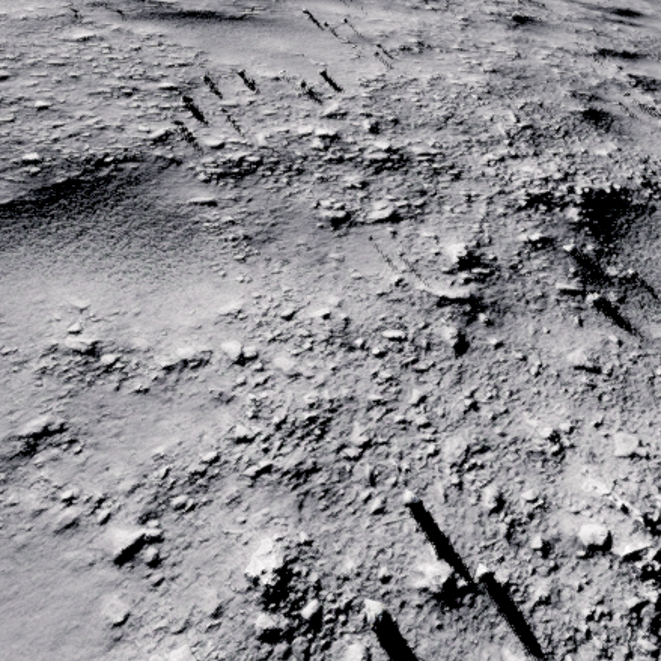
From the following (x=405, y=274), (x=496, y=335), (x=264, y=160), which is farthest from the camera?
(x=264, y=160)

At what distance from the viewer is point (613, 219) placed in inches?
85.9

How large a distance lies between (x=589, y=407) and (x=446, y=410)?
0.42 m

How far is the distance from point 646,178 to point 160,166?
2.40 meters

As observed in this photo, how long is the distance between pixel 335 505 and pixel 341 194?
1367mm

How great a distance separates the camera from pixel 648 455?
125 cm

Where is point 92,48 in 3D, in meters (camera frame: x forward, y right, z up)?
(2.85, -1.36, 1.59)

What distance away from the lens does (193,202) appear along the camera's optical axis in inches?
72.8

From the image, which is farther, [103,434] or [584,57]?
[584,57]

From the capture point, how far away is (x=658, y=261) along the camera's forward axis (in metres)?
1.98

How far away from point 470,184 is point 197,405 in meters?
1.67

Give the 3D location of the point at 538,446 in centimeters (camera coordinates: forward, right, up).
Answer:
(123, 53, -30)

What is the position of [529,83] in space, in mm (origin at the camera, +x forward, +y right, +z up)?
(3490, 1381, 1705)

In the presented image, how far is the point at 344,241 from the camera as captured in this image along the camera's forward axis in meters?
1.79

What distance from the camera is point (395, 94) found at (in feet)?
9.73

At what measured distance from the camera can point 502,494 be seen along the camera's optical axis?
1.11m

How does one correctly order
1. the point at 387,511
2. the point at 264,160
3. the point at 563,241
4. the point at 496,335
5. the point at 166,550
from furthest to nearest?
the point at 264,160 → the point at 563,241 → the point at 496,335 → the point at 387,511 → the point at 166,550

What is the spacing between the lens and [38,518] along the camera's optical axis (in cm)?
94

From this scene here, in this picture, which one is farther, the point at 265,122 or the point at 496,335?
the point at 265,122

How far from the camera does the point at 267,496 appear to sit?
1039mm

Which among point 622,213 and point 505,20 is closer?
point 622,213

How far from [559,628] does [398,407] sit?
585 mm

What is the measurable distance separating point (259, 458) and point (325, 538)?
24cm
